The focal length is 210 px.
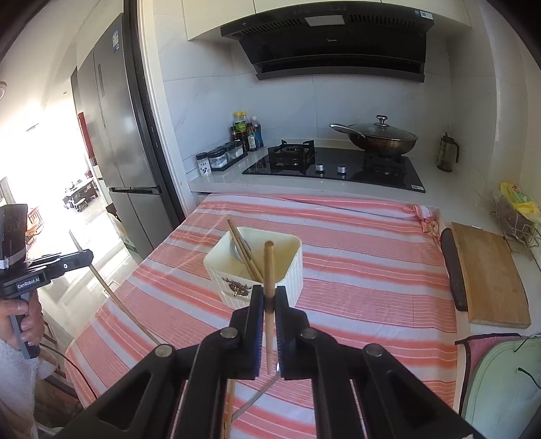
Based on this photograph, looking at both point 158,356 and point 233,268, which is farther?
point 233,268

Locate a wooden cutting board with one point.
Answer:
(489, 276)

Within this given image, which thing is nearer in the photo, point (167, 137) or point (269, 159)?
point (167, 137)

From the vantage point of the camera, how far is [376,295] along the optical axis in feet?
1.260

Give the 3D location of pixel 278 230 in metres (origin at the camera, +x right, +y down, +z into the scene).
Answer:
(0.024, 0.032, 0.617)

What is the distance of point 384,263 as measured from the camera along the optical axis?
0.452 m

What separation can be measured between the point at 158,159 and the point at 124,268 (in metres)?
1.954

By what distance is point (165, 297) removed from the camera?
1.481 feet

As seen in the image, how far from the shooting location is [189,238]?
25.54 inches

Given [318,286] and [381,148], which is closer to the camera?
[318,286]

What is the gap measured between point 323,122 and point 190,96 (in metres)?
0.715

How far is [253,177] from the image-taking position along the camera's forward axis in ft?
2.789

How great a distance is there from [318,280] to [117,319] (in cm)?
51.5

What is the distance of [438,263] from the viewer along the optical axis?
1.336 feet

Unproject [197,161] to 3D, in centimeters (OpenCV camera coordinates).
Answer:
(-33.7, -27.2, 92.2)

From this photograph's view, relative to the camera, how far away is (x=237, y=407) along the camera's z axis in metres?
0.237

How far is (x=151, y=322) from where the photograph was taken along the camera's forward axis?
15.40 inches

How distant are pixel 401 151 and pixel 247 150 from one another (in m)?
0.846
